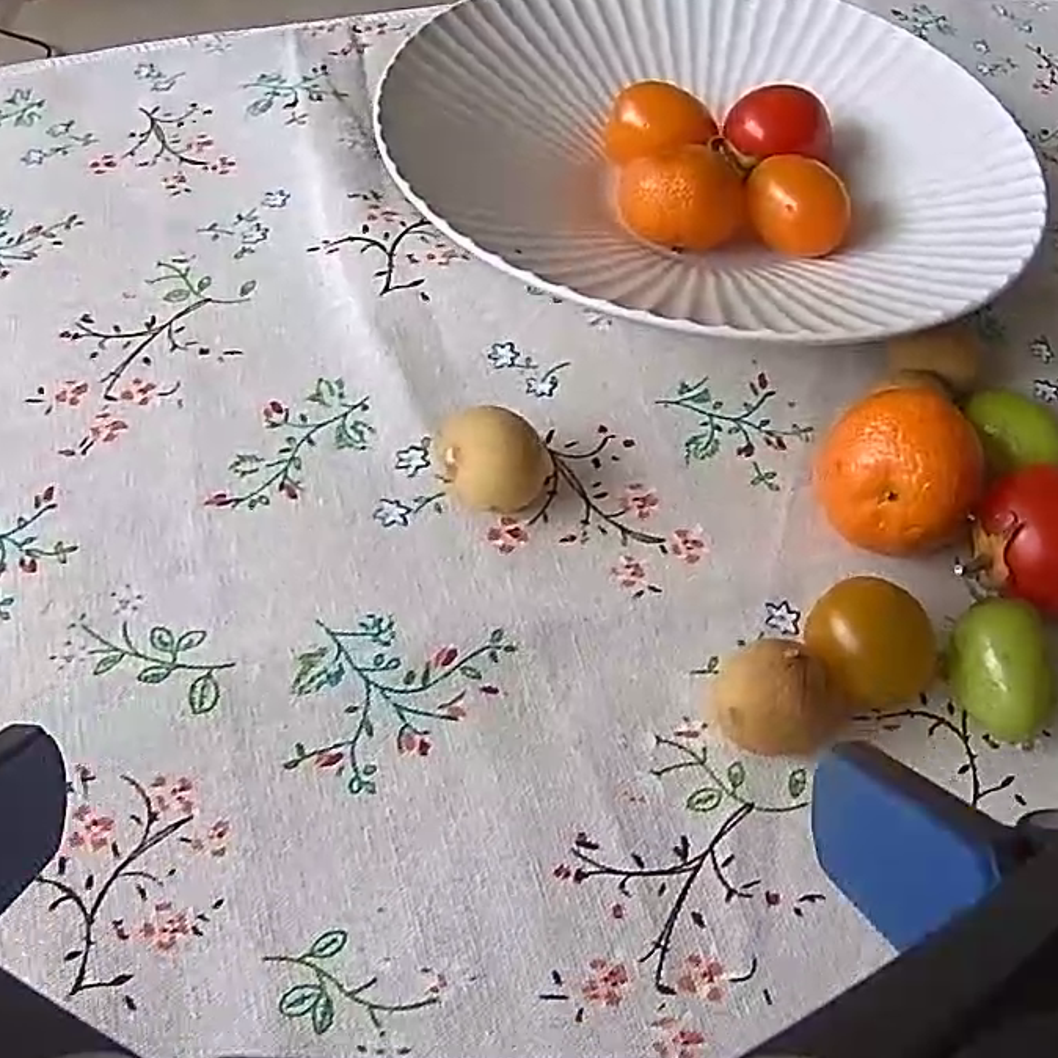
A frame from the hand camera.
Prompt: In the wrist camera image, does the small brown fruit located at (x=774, y=700) need to be moved right or left to be at the white ribbed plate located at (x=495, y=98)?
Response: left

Prompt: With the small brown fruit located at (x=774, y=700) as the goal, is the required motion of the red tomato located at (x=1044, y=537) to the left or to the right in the image?
Response: left

Prompt: Toward the small brown fruit located at (x=774, y=700): does the white ribbed plate located at (x=495, y=98) go closer to the camera or farther from the camera?
Response: closer

